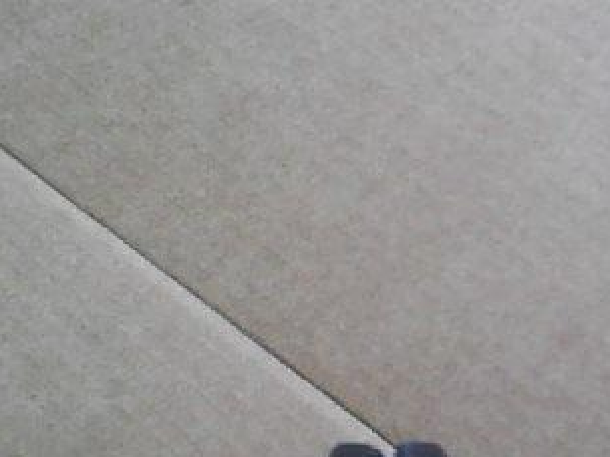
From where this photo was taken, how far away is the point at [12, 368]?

23.6 cm

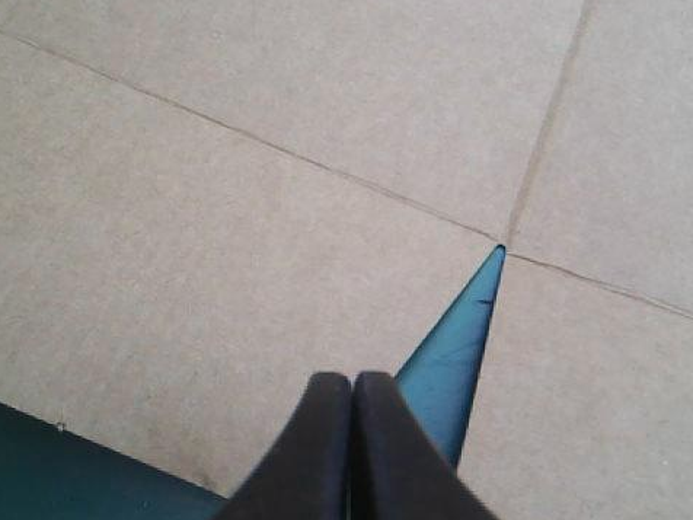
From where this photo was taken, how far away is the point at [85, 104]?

22.4 cm

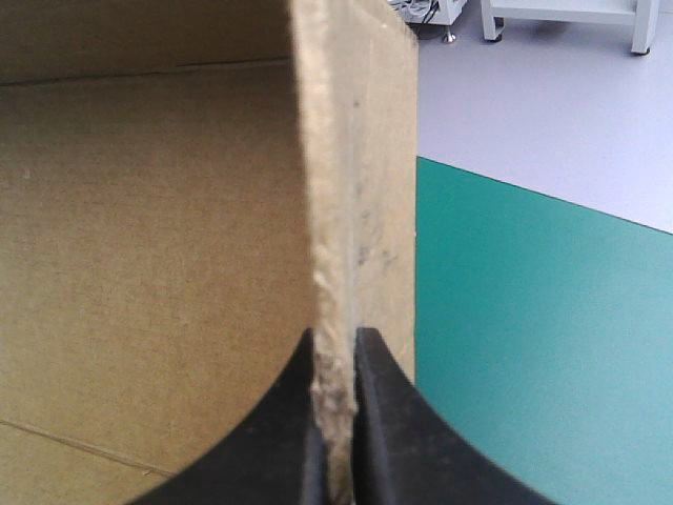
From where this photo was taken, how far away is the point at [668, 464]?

42.2 cm

